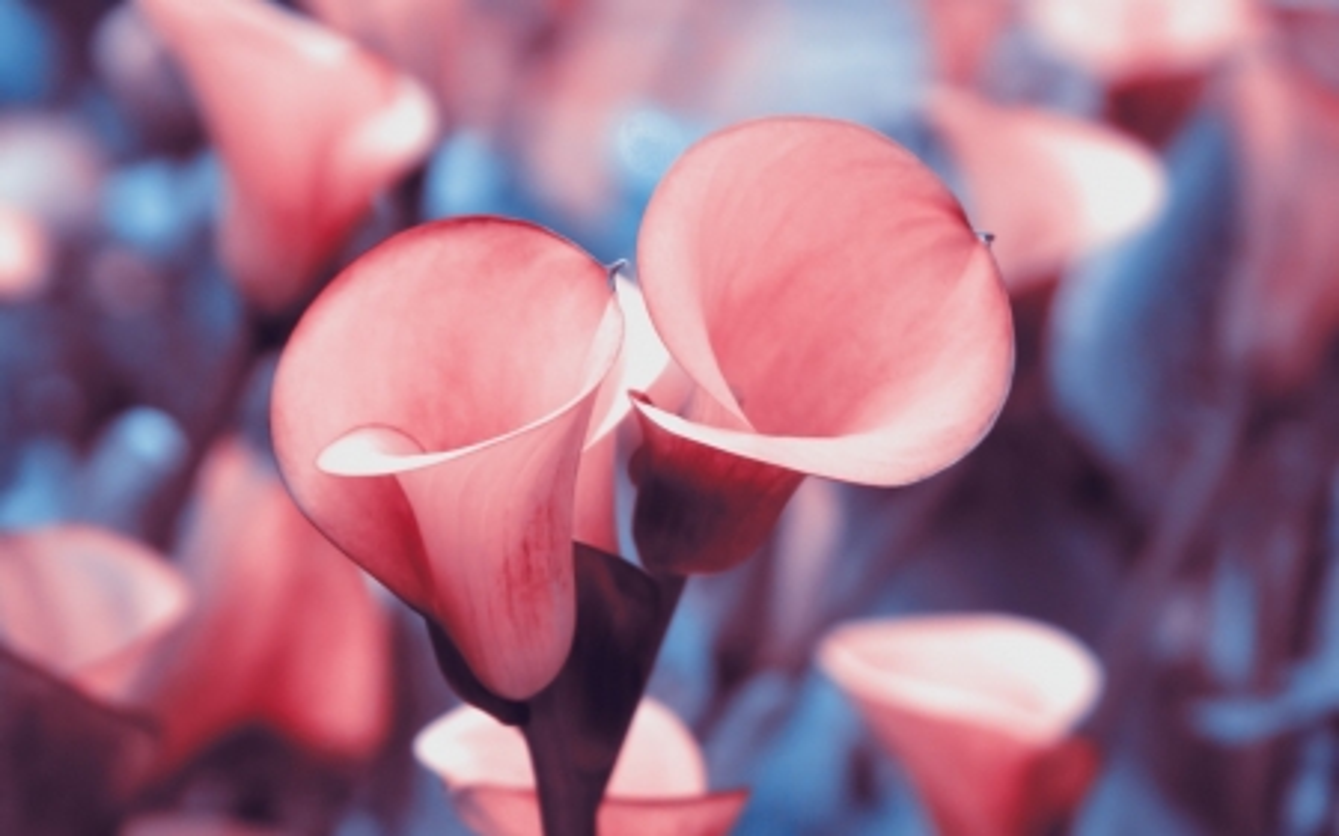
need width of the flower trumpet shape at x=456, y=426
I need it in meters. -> Somewhere near 0.063 m.
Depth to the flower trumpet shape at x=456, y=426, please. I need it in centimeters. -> The flower trumpet shape at x=456, y=426 sits about 43.1 cm away.
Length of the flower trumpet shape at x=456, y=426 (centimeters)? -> It comes to about 9.5 cm.
